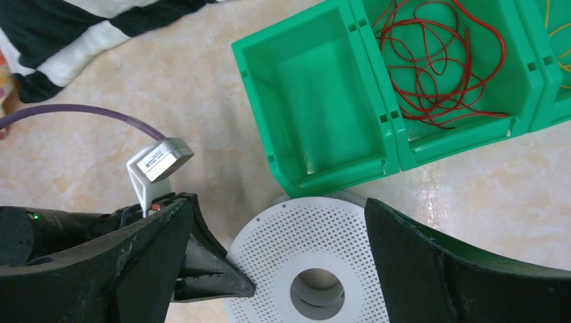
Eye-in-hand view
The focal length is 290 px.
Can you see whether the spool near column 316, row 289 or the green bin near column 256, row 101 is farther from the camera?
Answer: spool
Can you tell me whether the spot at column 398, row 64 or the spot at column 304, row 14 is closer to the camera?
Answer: spot at column 304, row 14
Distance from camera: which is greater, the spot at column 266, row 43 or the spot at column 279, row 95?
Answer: spot at column 279, row 95
